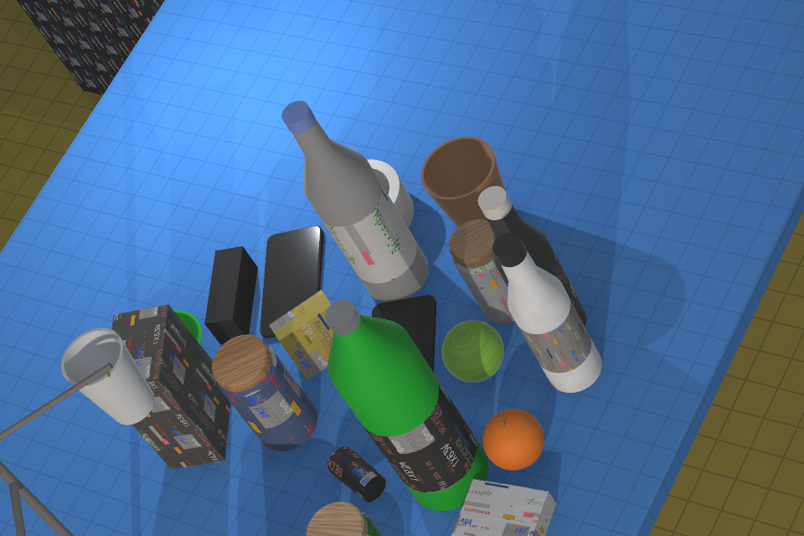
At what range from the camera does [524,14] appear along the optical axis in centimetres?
262.2

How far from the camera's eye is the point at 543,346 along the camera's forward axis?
2215 millimetres

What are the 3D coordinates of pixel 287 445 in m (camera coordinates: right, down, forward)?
(-0.124, 0.193, 2.357)

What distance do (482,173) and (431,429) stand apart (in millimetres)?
392

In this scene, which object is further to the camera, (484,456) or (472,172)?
(472,172)

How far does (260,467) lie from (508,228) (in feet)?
1.360

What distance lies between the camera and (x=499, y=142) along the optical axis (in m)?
2.519

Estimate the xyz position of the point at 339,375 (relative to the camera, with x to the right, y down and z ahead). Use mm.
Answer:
(-60, 103, 2084)

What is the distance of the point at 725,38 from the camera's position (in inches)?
97.91

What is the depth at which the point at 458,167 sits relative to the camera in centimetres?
242.5

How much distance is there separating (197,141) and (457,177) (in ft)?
1.370

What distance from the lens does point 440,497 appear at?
223.3 cm

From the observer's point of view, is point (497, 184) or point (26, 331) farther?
point (26, 331)

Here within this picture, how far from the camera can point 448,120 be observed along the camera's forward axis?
2568mm

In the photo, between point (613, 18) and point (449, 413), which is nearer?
point (449, 413)

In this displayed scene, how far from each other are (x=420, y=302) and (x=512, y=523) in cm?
33.1

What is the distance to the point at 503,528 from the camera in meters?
2.183
